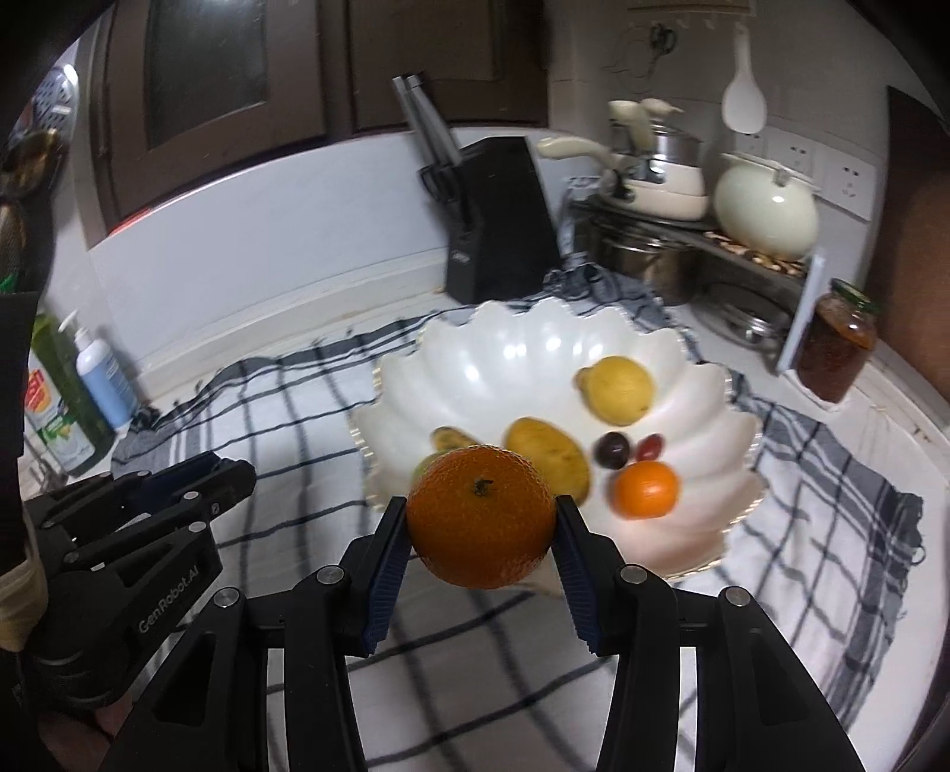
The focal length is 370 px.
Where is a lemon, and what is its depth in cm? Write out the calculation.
Pixel: (616, 389)
Opposite edges: (602, 358), (634, 422)
Apparent span = sqrt((634 - 602)^2 + (422 - 358)^2) = 72 px
Physical span: about 5.8 cm
Distance from the camera = focal length * physical span / apparent span = 370 * 5.8 / 72 = 29.8 cm
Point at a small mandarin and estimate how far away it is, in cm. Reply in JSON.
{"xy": [645, 489], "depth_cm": 20.8}
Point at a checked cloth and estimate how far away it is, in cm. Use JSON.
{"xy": [285, 404], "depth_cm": 35.4}
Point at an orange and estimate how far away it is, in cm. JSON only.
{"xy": [481, 515], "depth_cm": 9.6}
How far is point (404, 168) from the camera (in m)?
0.424
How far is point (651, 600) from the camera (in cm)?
6.3
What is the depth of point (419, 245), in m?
0.510
